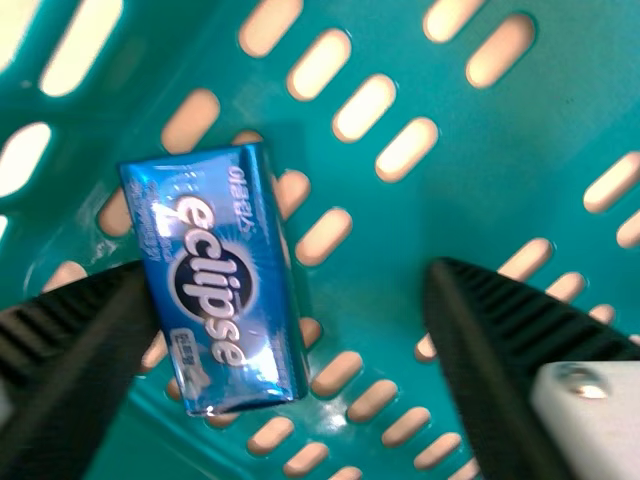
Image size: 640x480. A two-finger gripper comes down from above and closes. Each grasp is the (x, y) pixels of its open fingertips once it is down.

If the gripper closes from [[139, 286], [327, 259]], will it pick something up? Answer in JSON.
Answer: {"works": true}

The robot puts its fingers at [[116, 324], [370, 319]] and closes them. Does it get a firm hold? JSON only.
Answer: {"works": true}

